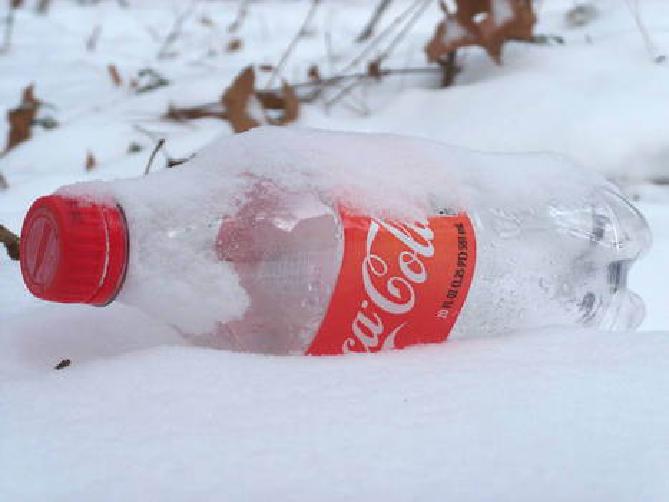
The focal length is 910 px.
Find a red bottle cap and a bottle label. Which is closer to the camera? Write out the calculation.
Red bottle cap: at (73, 250), depth ≈ 25.9 cm
Bottle label: at (397, 283), depth ≈ 28.7 cm
Depths: 25.9 < 28.7
Answer: red bottle cap
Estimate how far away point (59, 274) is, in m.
0.26
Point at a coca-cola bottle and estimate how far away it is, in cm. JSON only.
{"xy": [344, 244], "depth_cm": 28.3}
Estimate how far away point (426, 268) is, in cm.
28.8
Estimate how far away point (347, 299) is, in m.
0.28
